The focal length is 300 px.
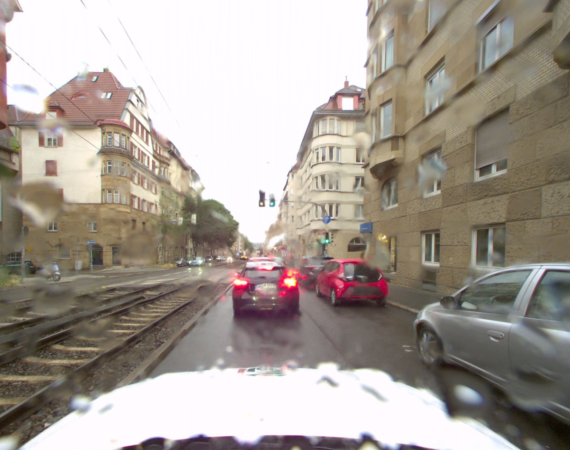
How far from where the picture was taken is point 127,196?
3408 cm

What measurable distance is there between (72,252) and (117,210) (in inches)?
283

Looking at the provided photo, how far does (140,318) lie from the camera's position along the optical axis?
7.33 m

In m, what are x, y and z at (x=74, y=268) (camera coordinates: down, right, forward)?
(4.95, -24.42, 31.58)

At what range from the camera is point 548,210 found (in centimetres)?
762

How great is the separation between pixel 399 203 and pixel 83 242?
95.3 feet

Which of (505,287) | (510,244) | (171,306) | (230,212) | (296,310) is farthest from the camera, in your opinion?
(230,212)

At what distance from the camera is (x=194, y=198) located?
68.6m

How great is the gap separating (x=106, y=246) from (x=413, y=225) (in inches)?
1277

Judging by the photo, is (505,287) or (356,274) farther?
(356,274)

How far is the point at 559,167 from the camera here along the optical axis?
7467 millimetres

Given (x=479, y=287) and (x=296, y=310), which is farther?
(x=296, y=310)

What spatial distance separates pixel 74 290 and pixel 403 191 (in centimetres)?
1557

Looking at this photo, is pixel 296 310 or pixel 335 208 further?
pixel 335 208

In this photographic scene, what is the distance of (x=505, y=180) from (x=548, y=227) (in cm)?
187

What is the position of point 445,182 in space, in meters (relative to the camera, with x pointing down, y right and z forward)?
(-1.47, 5.74, 11.54)

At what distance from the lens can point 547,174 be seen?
774cm

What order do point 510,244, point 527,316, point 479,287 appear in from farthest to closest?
point 510,244 > point 479,287 > point 527,316

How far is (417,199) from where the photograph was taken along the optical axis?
530 inches

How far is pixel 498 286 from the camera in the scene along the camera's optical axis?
3.18 m

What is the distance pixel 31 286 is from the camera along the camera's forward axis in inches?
527

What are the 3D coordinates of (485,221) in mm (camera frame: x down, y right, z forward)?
(-42, 5916, 9520)

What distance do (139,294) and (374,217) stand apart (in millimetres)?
13453
